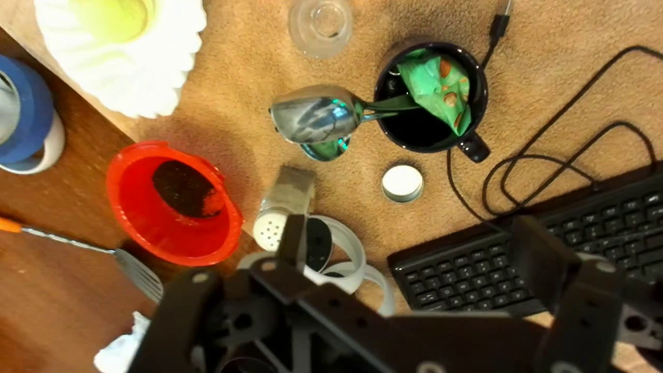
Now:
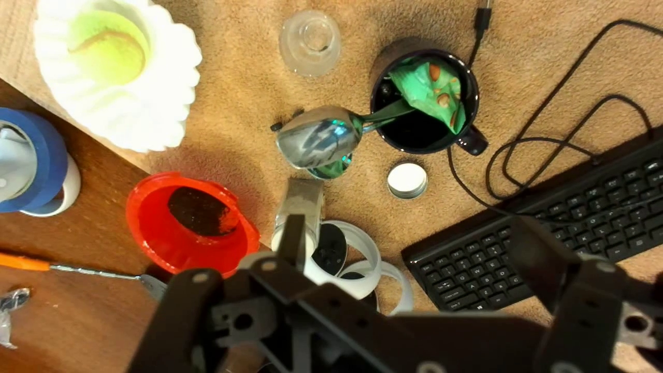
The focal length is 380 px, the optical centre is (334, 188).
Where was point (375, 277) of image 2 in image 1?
[357, 280]
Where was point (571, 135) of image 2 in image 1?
[574, 158]
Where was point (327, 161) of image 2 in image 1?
[320, 141]
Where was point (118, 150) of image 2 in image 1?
[108, 113]
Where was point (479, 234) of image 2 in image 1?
[470, 248]
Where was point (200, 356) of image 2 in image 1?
on the gripper
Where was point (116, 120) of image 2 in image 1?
[109, 81]
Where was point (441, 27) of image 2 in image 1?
[456, 28]
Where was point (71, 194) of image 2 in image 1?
[53, 153]
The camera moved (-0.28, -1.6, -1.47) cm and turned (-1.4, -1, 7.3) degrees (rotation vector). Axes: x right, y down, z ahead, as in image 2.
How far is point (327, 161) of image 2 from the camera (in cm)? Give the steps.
Same point in image 1: (320, 141)
Lens distortion: small
Without the rotation = (320, 141) rotated by (1.4, 1, -7.3) degrees = (320, 133)
Disparity in y = 133 - 161 = -28 px
Pixels from centre = 133 - 188 = -55 px
Depth = (focal length * move down - pixels from centre * move ahead) / disparity = (380 * (-1.6) - (-55) * (-1.47)) / (-28) = (-608 - 80.85) / (-28) = -688.85 / (-28) = 24.6 cm
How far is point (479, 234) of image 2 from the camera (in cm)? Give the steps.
Same point in image 1: (470, 248)
Lens distortion: small
Without the rotation = (470, 248) rotated by (1.4, 1, -7.3) degrees = (483, 221)
Disparity in y = 221 - 234 = -13 px
Pixels from centre = 221 - 188 = 33 px
Depth = (focal length * move down - pixels from centre * move ahead) / disparity = (380 * (-1.6) - 33 * (-1.47)) / (-13) = (-608 - (-48.51)) / (-13) = -559.49 / (-13) = 43.0 cm
